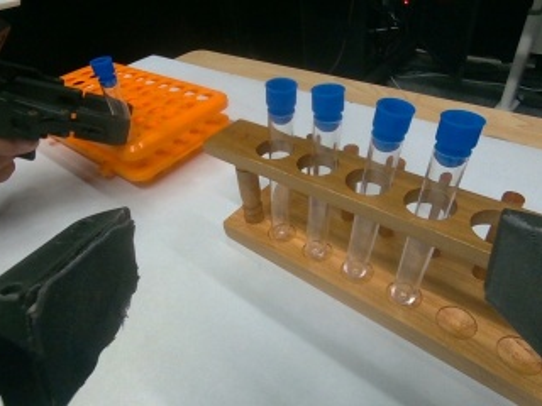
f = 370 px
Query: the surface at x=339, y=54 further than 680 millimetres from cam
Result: yes
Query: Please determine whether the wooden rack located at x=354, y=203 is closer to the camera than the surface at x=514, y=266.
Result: no
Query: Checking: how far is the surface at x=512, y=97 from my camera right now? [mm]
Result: 1472 millimetres
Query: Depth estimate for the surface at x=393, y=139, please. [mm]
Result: 158 millimetres
